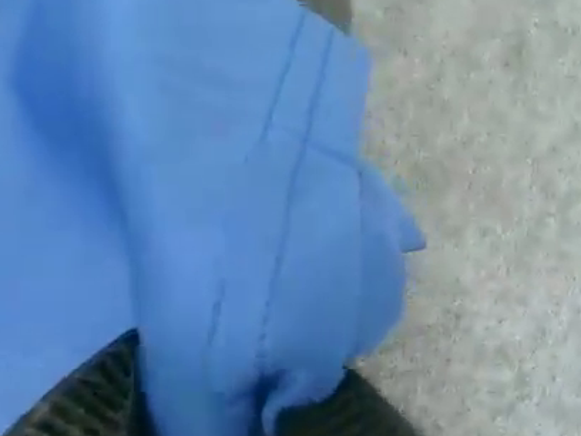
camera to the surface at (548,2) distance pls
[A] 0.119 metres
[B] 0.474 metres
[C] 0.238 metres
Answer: C
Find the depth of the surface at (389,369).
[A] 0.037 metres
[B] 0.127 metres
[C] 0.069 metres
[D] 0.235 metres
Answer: D
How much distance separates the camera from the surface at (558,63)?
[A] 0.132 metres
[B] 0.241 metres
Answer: B
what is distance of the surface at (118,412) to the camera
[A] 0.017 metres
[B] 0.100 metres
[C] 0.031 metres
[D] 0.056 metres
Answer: B
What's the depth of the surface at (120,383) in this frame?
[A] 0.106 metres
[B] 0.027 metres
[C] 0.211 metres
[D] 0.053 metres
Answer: A
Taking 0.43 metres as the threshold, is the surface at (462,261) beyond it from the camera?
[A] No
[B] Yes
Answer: A
